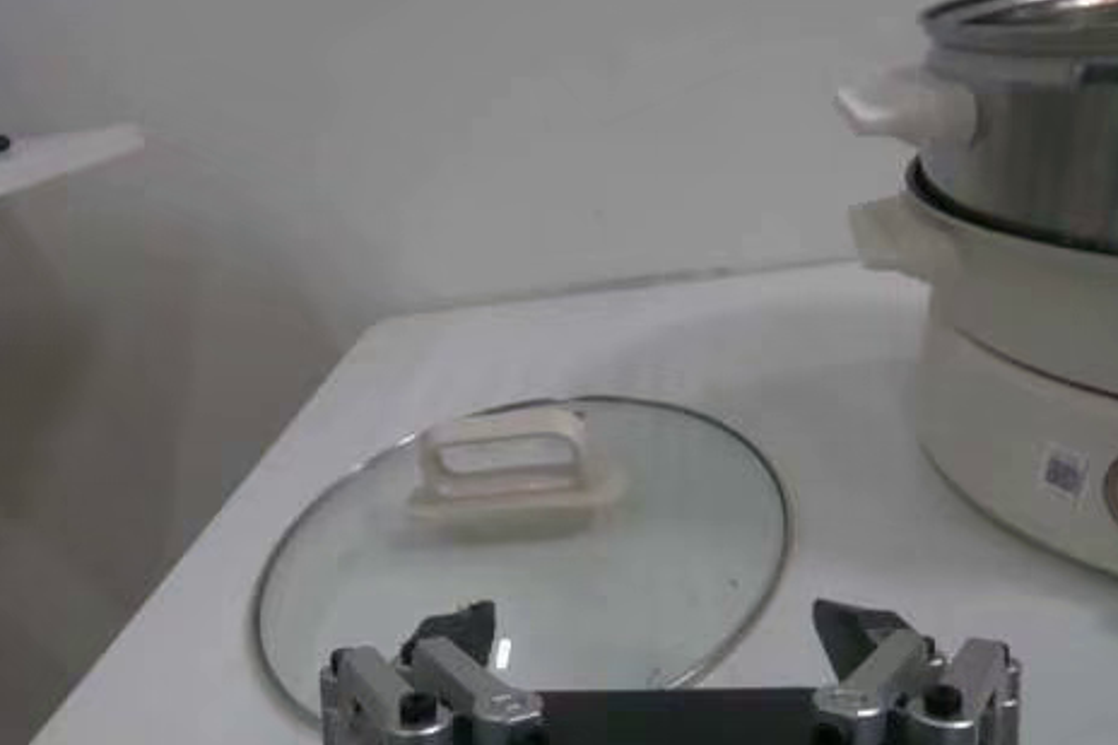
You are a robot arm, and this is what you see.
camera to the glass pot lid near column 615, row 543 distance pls 41.3 centimetres.
